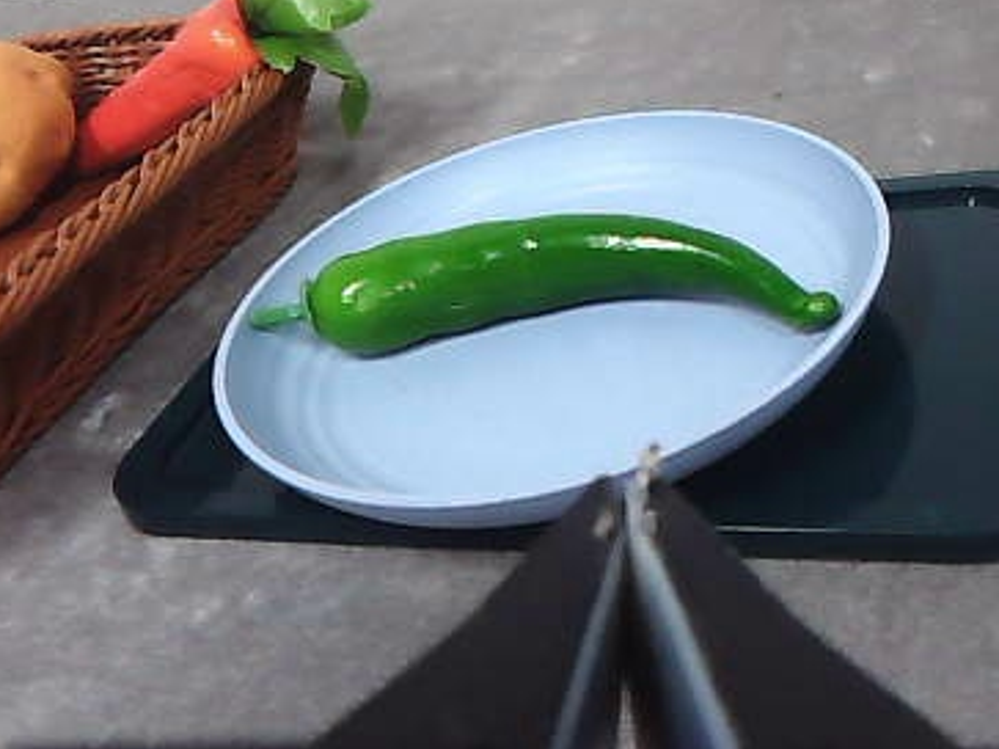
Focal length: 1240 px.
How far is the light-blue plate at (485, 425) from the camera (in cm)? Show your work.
Physical size ≈ 18.8 cm
Edges: (225, 426), (884, 211)
Size in pixels = √((884 − 225)² + (426 − 211)²) = 693 px
Depth = focal length × physical size / size in pixels = 1240 × 18.8 / 693 = 33.6 cm
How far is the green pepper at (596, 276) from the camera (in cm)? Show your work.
Physical size ≈ 14.4 cm
Edges: (302, 293), (778, 267)
Size in pixels = √((778 − 302)² + (293 − 267)²) = 477 px
Depth = focal length × physical size / size in pixels = 1240 × 14.4 / 477 = 37.4 cm
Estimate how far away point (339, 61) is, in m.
0.487
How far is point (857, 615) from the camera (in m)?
0.272
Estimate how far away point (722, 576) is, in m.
0.104
